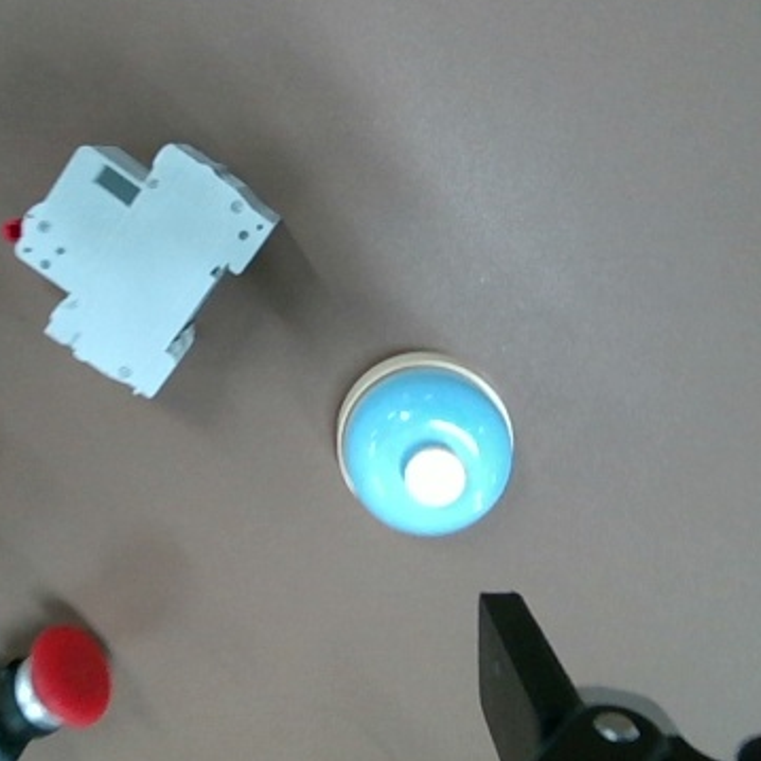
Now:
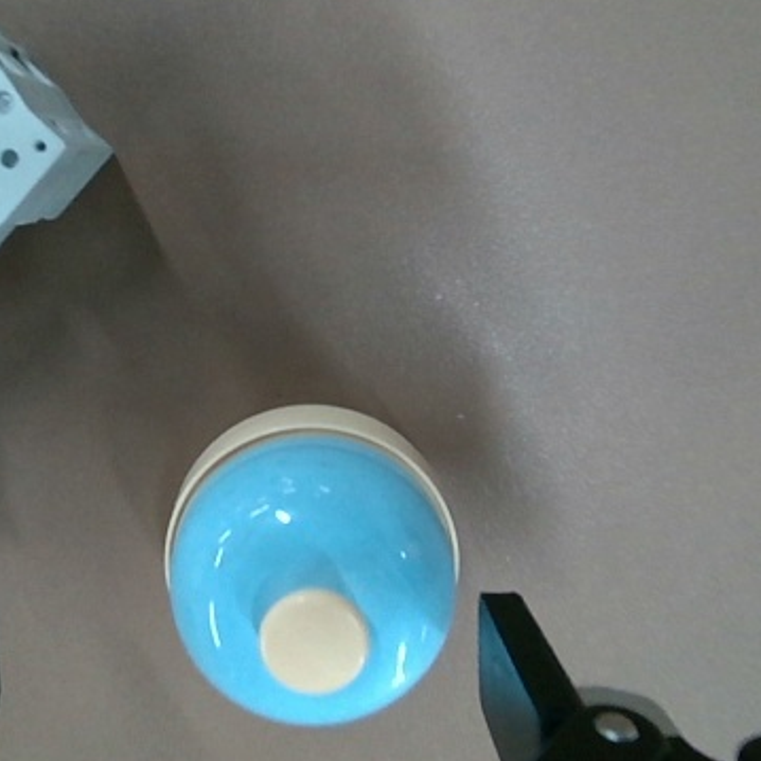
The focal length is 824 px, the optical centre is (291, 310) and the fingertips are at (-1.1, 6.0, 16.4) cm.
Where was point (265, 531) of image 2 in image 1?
[400, 422]
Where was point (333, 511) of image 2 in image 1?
[436, 409]
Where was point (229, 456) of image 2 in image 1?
[372, 386]
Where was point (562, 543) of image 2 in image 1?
[576, 419]
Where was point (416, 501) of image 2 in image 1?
[482, 400]
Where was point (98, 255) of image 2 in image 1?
[276, 277]
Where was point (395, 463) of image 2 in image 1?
[467, 380]
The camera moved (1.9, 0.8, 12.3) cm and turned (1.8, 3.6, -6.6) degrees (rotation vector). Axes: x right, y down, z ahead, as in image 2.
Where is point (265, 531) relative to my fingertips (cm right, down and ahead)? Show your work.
Match in image 1: (400, 422)
Lens distortion: small
With the camera's turn undone = (400, 422) rotated by (-1.8, -3.6, 6.6) degrees = (333, 457)
Parallax in y = 457 - 531 = -74 px
Pixels from centre = 457 - 310 = 147 px
Depth = (focal length × move down - pixels from centre × move ahead) / parallax = (824 × 0.8 - 147 × 12.3) / (-74) = (659.2 - 1808.1) / (-74) = -1148.9 / (-74) = 15.5 cm
Right of the camera = (x - centre x) × depth / focal length = (265 - 291) × 15.5 / 824 = -0.5 cm
Down from the camera = (y - centre y) × depth / focal length = (531 - 310) × 15.5 / 824 = 4.2 cm
From the fingertips = (right, down, depth) - fingertips = (-0.5, 4.2, 15.5) - (-1.1, 6.0, 16.4) = (0.6, -1.8, -0.9) cm
Is that point where the fingertips would close? no
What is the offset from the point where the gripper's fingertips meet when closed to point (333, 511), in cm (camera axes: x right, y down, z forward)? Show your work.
Match in image 1: (436, 409)
Lens distortion: small
With the camera's turn undone = (436, 409) rotated by (-1.8, -3.6, 6.6) degrees = (370, 447)
Parallax in y = 447 - 511 = -64 px
Pixels from centre = 447 - 310 = 137 px
Depth = (focal length × move down - pixels from centre × move ahead) / parallax = (824 × 0.8 - 137 × 12.3) / (-64) = (659.2 - 1685.1) / (-64) = -1025.9 / (-64) = 16.0 cm
Right of the camera = (x - centre x) × depth / focal length = (333 - 291) × 16.0 / 824 = 0.8 cm
Down from the camera = (y - centre y) × depth / focal length = (511 - 310) × 16.0 / 824 = 3.9 cm
From the fingertips = (right, down, depth) - fingertips = (0.8, 3.9, 16.0) - (-1.1, 6.0, 16.4) = (1.9, -2.1, -0.4) cm
Is that point where the fingertips would close? no
